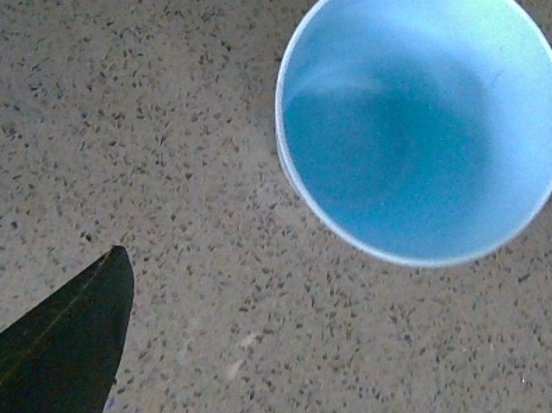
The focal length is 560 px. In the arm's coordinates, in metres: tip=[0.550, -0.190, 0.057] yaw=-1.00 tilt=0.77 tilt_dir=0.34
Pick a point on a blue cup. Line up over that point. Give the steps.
Blue cup: pixel (389, 165)
Going straight down, the gripper lands at: (253, 274)
Error right in the image ≈ 0.050 m
Error up in the image ≈ 0.043 m
Image right, in the arm's axes = (cos(yaw), sin(yaw)) = (cos(-1.00), sin(-1.00)) = (0.540, -0.841)
Image up, in the arm's axes = (-sin(yaw), cos(yaw)) = (0.841, 0.540)
Move = error right × image right + error up × image up = 0.050 × (0.540, -0.841) + 0.043 × (0.841, 0.540) = (0.063, -0.019) m
Goal = tip + move = (0.550, -0.190) + (0.063, -0.019) = (0.613, -0.209) m
Length of the move = √(0.063² + (-0.019)²) = 0.066 m
Lined up before moving (within 0.02 m)? 0.066 ≥ 0.02, so no
